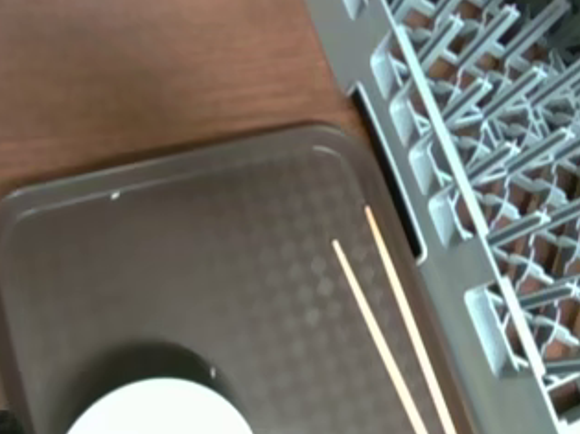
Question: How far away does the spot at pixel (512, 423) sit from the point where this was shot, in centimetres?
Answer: 39.6 cm

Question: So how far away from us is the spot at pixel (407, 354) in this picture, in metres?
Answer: 0.448 m

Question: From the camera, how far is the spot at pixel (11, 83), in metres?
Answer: 0.445 m

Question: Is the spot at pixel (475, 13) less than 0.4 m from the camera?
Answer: no

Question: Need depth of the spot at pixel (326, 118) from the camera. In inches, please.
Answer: 19.5 in

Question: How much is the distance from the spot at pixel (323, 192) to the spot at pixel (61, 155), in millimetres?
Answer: 195 mm

